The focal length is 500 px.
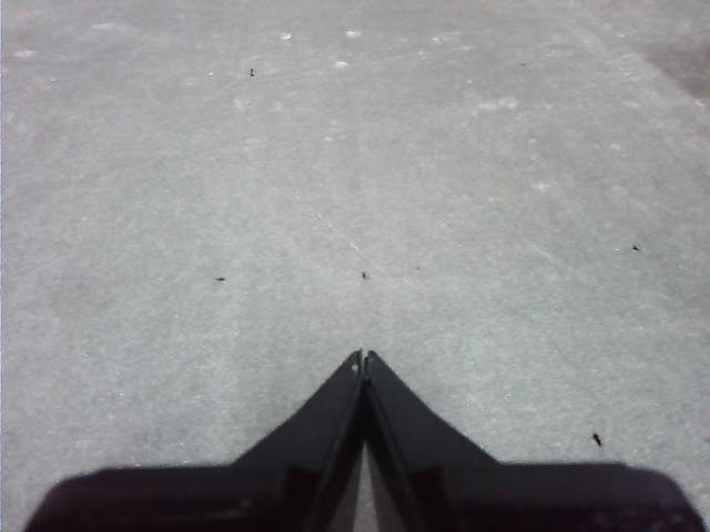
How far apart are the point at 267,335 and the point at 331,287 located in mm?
40

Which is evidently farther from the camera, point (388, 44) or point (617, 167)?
point (388, 44)

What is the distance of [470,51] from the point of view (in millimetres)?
464

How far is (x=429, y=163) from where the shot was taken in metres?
0.33

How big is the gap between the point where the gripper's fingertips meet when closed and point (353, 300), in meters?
0.11

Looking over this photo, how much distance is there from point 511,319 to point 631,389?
0.06 m

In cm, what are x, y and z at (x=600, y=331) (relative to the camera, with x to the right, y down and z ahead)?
(10.8, 3.0, 23.0)

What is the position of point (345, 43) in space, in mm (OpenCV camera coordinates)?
(-17, -211, 478)

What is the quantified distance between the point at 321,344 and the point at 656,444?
138 millimetres

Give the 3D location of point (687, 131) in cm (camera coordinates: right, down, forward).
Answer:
(22.9, -9.6, 35.8)

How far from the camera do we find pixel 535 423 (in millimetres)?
198

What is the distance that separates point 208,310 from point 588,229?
0.681 feet

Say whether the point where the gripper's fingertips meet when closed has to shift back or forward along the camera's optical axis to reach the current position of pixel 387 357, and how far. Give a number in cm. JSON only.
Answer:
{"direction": "forward", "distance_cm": 8.7}

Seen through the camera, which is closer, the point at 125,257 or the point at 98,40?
the point at 125,257

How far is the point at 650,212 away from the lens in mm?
292

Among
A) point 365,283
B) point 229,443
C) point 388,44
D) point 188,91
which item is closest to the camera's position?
point 229,443

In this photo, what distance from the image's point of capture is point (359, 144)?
13.66 inches

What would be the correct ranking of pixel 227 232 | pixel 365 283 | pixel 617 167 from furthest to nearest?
pixel 617 167, pixel 227 232, pixel 365 283

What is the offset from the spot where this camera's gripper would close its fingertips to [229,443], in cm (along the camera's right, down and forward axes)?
(-5.1, 4.1, 5.9)

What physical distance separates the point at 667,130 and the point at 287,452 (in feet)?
1.25

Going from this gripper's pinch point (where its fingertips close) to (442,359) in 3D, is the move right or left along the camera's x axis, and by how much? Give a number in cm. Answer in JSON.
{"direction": "right", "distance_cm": 3.4}

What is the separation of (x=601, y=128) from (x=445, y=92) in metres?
0.12

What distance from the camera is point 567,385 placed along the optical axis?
0.21 metres

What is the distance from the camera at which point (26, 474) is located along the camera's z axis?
18.4 cm

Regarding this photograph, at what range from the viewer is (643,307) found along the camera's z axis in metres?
0.24

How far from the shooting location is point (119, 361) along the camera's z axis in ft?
0.72

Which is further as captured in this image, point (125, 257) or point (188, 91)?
point (188, 91)
